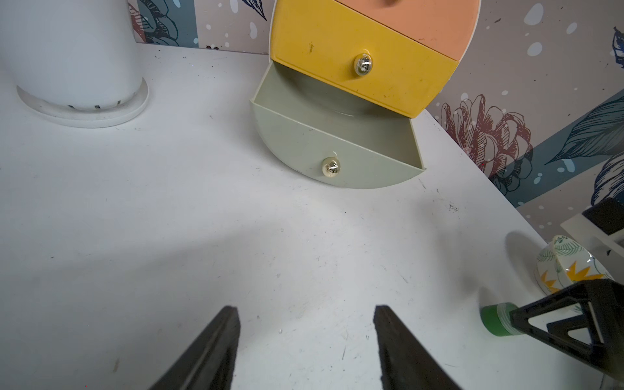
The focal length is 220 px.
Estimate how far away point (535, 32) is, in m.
0.448
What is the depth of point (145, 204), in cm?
23.0
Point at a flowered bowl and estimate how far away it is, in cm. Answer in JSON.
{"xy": [557, 277], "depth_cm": 32.6}
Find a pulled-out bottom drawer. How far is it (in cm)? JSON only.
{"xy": [375, 156], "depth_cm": 25.8}
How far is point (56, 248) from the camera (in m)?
0.187
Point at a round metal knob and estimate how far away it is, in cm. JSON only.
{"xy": [362, 64], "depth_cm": 26.2}
